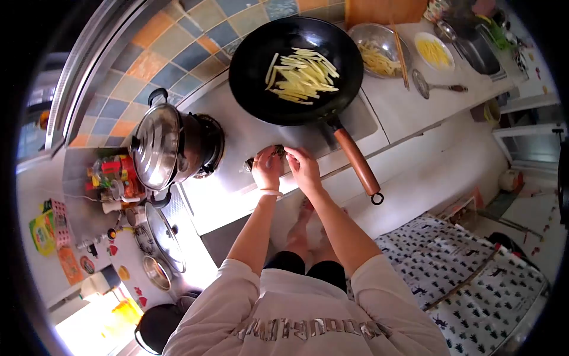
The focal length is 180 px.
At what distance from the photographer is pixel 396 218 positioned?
4.075 ft

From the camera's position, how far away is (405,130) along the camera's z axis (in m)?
0.49

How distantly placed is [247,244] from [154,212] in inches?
22.06

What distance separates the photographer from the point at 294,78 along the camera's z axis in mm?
443

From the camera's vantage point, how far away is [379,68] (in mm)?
449

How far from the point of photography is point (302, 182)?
44.4cm

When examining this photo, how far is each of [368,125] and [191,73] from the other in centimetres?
59.4

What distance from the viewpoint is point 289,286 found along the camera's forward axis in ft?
1.47

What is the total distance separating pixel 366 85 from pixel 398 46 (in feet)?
0.61

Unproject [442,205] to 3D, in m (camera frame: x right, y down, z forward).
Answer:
(1.281, 0.195, 1.181)

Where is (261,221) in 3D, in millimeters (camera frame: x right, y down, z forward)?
(-75, 91, 414)

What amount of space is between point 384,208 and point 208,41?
1.39 m

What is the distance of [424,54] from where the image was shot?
0.41 meters

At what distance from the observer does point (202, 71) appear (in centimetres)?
48.7

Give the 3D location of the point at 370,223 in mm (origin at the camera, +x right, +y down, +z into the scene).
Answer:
(587, 315, 1294)

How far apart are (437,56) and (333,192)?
0.97m

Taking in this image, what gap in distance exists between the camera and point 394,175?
115.3cm
